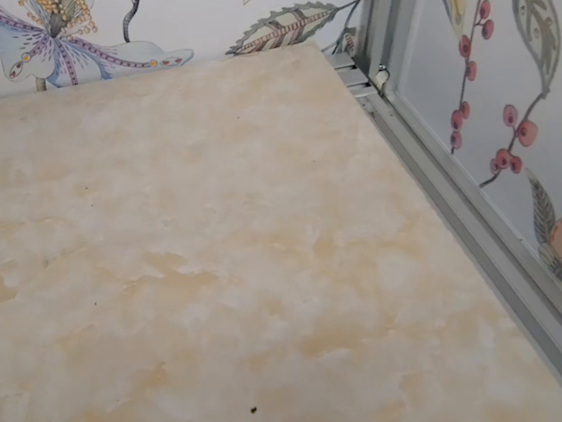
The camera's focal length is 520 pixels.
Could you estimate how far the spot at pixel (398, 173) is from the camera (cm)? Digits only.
37.8

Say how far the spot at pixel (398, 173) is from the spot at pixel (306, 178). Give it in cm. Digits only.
6.3

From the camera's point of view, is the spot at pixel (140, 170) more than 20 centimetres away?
Yes

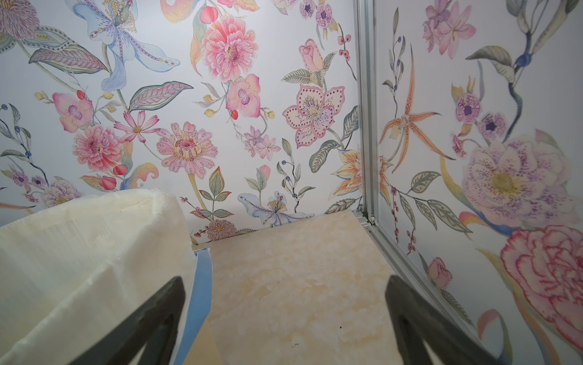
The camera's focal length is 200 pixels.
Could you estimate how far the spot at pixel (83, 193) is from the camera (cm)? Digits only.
56.1

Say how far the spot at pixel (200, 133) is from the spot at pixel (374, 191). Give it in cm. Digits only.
51.8

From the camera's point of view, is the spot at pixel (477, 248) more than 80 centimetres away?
No

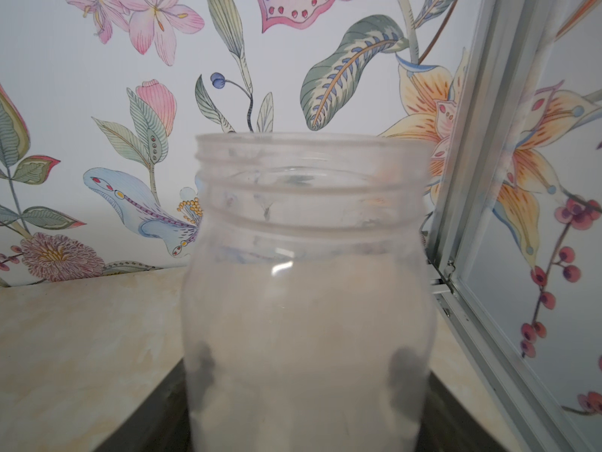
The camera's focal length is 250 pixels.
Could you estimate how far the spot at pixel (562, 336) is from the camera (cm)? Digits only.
21.5

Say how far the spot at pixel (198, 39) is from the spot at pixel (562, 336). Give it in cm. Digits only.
38.1

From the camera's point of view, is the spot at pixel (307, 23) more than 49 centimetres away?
No

